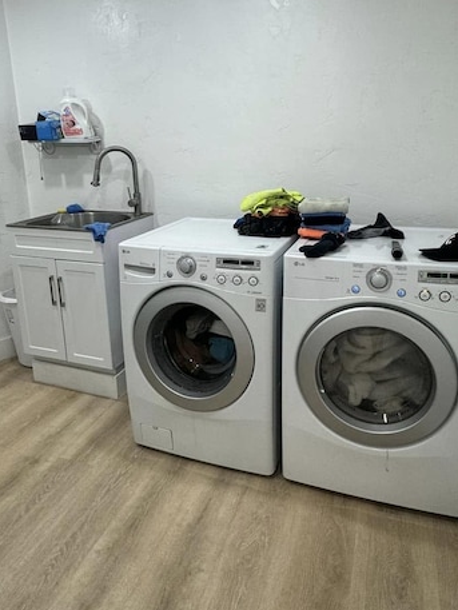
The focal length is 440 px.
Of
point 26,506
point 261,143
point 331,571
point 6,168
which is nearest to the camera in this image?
point 331,571

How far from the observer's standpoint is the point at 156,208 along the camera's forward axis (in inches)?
101

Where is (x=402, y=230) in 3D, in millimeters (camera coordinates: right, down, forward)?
(780, -354, 1933)

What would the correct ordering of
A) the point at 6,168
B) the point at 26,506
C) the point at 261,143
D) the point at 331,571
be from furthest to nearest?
the point at 6,168, the point at 261,143, the point at 26,506, the point at 331,571

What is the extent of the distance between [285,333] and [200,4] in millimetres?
1758

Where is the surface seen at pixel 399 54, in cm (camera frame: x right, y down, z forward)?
(79, -117, 187)

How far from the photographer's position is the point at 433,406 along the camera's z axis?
59.7 inches

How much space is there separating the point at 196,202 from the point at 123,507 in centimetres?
154

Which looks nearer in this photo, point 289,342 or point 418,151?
point 289,342

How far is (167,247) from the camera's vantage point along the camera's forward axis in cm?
171

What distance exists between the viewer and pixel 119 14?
2223 millimetres

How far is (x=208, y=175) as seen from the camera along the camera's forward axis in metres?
2.39

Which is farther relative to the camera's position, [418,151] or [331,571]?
[418,151]

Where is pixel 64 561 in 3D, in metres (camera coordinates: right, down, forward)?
(-0.54, 0.82, 1.56)

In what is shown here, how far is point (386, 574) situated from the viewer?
149 cm

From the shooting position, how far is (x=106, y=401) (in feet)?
8.04

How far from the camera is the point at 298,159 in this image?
2.19m

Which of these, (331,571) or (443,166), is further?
(443,166)

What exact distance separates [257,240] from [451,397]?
89 cm

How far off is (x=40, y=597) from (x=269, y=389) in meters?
0.96

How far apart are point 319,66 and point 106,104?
1253mm

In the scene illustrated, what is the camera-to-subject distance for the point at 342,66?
6.44ft

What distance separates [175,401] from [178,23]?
192 centimetres
